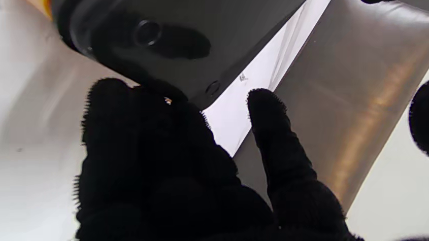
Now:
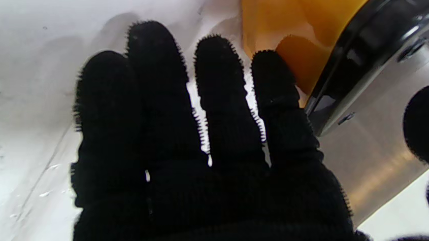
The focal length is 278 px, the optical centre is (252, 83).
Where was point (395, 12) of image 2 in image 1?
moved
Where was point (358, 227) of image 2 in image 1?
[358, 191]
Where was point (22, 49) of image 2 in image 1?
out of view
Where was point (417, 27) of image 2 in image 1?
moved
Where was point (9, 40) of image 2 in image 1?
out of view
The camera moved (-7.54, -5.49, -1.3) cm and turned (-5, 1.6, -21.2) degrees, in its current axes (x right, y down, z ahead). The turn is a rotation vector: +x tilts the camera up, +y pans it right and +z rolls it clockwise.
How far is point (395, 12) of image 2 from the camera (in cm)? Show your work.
Same point in image 1: it moved, so can't triangulate
Estimated depth ≈ 7.7 cm
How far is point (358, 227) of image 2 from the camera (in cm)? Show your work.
Same point in image 1: (358, 191)
Lens distortion: small
With the camera's turn undone = (358, 191) rotated by (5, -1.6, 21.2) degrees = (306, 192)
Parallax in x = 306 - 358 = -52 px
Pixels from centre = 306 - 252 = 54 px
Depth = (focal length × move right - pixels from centre × move ahead) / parallax = (278 × (-7.54) - 54 × (-1.3)) / (-52) = (-2096.12 - (-70.2)) / (-52) = -2025.92 / (-52) = 39.0 cm
